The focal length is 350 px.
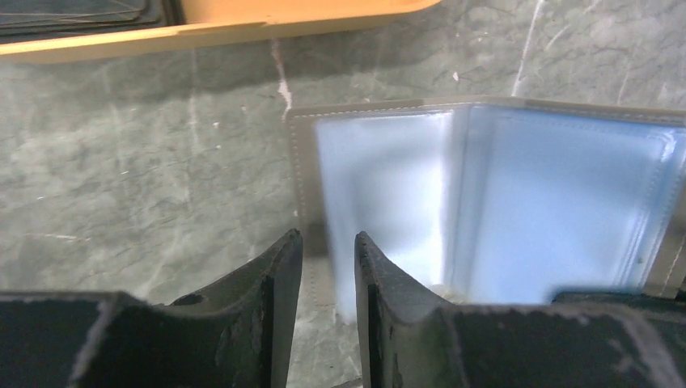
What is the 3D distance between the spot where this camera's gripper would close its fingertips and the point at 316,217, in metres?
0.02

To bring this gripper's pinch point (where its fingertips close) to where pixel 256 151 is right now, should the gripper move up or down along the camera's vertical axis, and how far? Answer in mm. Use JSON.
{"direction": "up", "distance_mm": 37}

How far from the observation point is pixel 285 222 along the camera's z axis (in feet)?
0.55

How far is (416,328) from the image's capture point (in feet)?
0.14

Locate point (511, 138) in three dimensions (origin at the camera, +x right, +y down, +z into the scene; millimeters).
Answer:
(67, -23, 138)

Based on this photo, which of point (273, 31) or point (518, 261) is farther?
point (518, 261)

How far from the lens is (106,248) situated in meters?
0.15

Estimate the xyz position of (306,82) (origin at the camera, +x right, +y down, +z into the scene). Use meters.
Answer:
(-0.016, -0.050, 0.153)

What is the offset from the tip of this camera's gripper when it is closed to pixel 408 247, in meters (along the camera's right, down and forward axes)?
(0.039, 0.009, 0.027)

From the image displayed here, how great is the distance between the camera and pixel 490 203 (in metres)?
0.15

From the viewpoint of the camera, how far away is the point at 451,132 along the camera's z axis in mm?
159

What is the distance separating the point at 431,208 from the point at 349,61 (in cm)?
7.9

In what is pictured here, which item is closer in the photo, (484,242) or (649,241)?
(649,241)

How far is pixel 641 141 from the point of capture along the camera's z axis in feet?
0.36

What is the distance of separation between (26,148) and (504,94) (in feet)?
0.70

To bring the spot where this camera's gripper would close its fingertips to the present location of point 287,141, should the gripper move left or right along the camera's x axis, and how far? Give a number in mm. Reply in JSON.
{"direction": "left", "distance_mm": 18}

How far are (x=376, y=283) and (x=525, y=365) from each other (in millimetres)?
59

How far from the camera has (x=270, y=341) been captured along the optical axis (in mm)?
87

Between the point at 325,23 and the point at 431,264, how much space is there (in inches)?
4.95

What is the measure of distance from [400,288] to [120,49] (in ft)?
0.36

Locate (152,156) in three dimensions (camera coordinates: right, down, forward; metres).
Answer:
(-0.079, -0.016, 0.144)

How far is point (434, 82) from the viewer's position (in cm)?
16.9

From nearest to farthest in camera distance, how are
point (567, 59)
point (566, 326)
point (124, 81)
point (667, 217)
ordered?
point (566, 326)
point (667, 217)
point (124, 81)
point (567, 59)

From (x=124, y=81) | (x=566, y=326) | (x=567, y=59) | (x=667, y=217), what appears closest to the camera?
(x=566, y=326)

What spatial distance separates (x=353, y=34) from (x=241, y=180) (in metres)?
0.08

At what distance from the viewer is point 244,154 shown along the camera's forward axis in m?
0.15

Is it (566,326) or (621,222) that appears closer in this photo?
(566,326)
